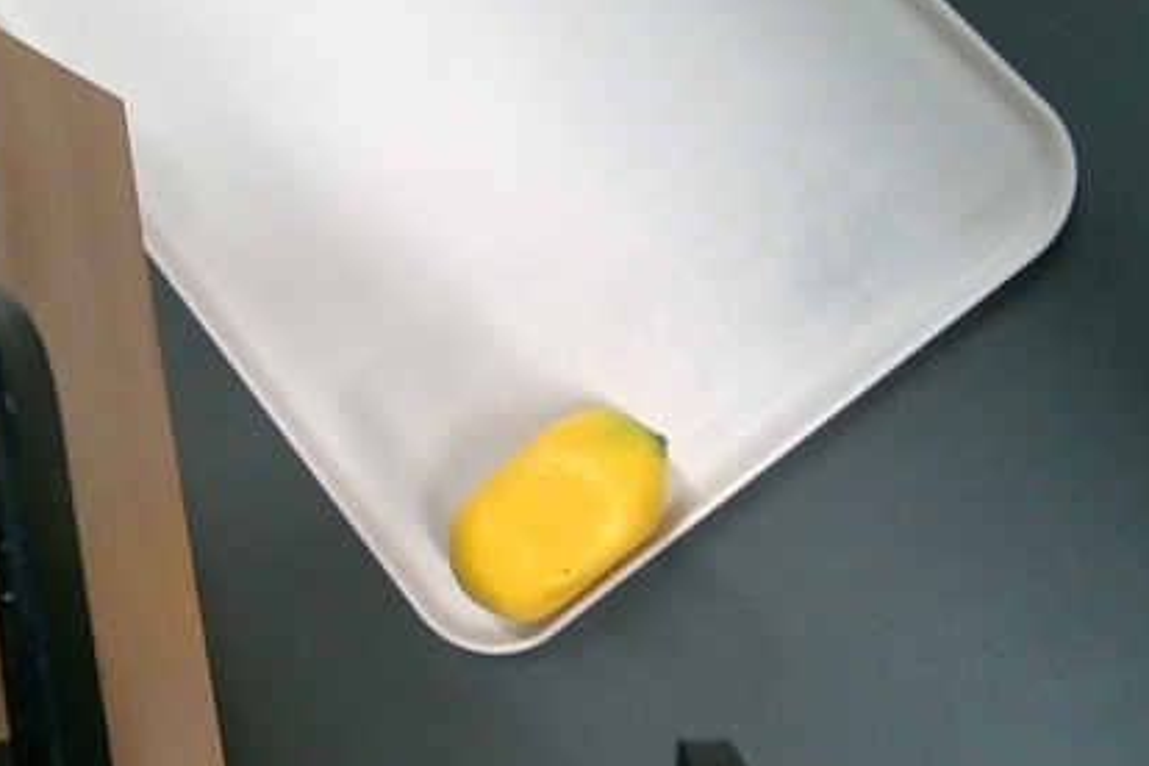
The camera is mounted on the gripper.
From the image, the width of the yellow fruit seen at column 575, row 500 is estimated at 0.05 m.
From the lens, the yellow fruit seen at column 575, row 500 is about 0.34 m away.
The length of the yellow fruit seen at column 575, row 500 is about 0.08 m.
